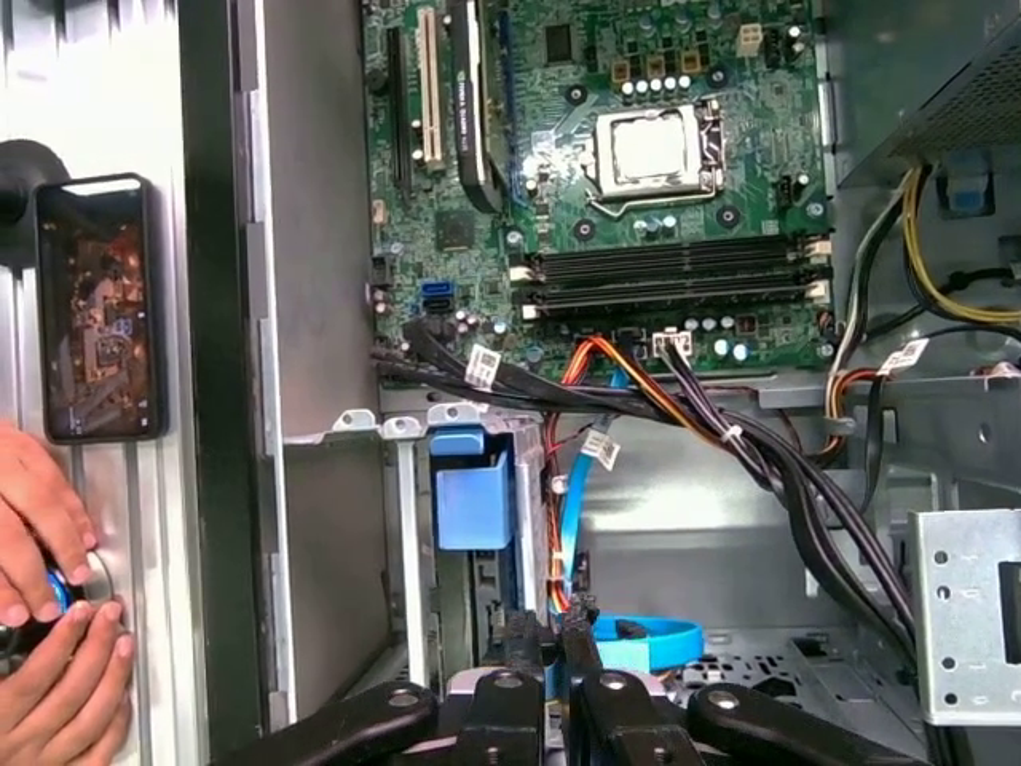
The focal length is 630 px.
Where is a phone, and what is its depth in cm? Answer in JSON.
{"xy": [104, 390], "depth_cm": 38.8}
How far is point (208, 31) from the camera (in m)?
0.20
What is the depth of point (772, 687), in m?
0.29
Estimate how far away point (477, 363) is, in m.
0.27
